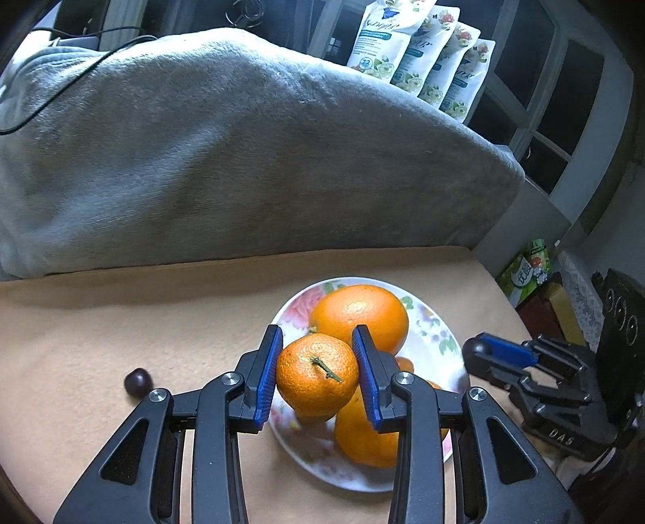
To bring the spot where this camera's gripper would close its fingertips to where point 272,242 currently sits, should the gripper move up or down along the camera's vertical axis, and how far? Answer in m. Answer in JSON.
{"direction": "up", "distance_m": 0.057}

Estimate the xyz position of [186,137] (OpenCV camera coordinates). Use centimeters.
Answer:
(-8.0, -8.0, 12.1)

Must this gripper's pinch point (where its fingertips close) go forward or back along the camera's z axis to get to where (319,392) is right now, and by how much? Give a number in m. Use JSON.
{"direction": "back", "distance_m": 0.042}

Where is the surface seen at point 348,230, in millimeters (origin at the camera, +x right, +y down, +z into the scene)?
(32, -38, 248)

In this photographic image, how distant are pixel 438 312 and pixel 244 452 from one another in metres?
0.244

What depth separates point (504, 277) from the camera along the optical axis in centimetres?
61.5

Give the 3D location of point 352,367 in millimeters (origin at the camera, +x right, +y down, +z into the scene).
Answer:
(15, 42, 97)

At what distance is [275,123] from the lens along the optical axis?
0.136 metres

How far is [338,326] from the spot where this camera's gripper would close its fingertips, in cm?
2.8

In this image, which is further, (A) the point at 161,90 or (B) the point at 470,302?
(B) the point at 470,302

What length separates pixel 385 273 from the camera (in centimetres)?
27.2

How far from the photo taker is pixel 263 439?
13.6 centimetres

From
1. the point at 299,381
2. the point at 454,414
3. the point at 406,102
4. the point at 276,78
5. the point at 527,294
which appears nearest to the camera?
the point at 454,414

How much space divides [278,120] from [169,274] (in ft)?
0.493

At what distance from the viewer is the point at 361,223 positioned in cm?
24.7

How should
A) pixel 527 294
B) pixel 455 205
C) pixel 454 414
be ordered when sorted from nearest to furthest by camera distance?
pixel 454 414
pixel 455 205
pixel 527 294

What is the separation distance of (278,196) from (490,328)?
1.029 feet

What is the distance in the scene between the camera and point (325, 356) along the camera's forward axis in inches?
3.81

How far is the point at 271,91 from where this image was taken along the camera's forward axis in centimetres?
12.1

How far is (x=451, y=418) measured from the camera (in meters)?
0.063

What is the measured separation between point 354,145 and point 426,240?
0.200 metres

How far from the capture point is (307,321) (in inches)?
7.54

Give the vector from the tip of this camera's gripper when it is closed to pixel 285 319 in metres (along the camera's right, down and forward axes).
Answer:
(-0.023, 0.003, 0.047)

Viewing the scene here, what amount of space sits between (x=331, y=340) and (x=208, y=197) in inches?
4.81

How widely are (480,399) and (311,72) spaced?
7.62 inches

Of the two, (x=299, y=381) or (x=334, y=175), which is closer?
(x=299, y=381)

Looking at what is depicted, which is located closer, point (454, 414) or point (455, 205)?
point (454, 414)
